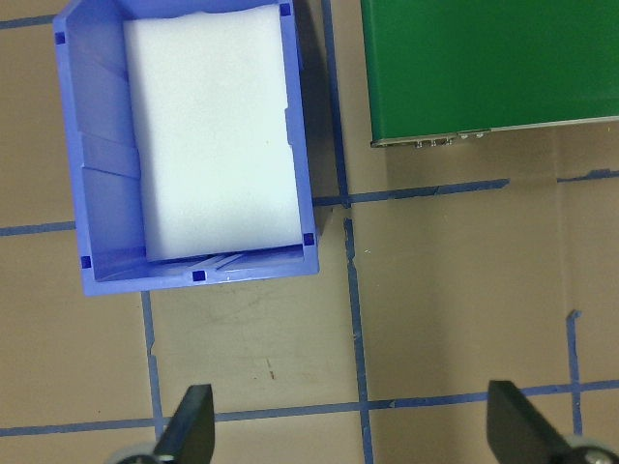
3D distance between the spot at pixel column 184, row 335 and the spot at pixel column 447, row 25: 43.4 centimetres
range to the spot at pixel column 308, row 206: 37.9 centimetres
lens-to-spot at pixel column 280, row 448 distance: 52.6 centimetres
distant one of the spot at pixel column 447, row 25, the spot at pixel column 3, row 196: the spot at pixel column 3, row 196
the spot at pixel column 184, row 335 depth from viewpoint: 52.4 centimetres
